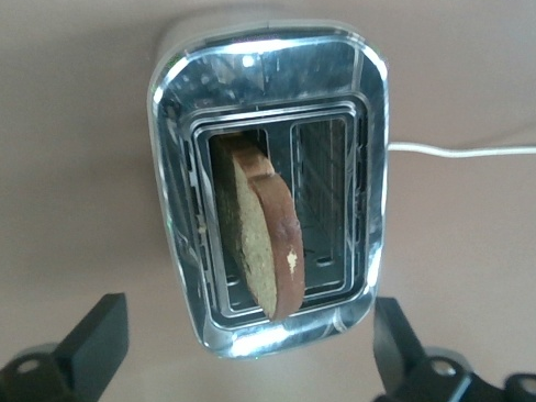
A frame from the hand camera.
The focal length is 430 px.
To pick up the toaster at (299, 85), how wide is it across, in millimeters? My estimate is 157mm.
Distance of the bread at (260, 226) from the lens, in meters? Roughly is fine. 0.25m from the camera.
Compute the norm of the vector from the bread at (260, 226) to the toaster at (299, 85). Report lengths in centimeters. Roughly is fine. Best guess: 9cm.
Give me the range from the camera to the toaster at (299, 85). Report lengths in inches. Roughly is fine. 10in.
